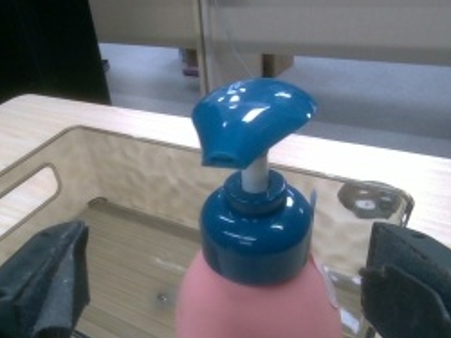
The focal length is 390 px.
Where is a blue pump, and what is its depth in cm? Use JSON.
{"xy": [257, 214], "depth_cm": 11.9}
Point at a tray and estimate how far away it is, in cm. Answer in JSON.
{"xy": [127, 183], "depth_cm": 33.7}
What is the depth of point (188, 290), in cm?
14.6
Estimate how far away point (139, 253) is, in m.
0.310
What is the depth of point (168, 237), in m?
0.321
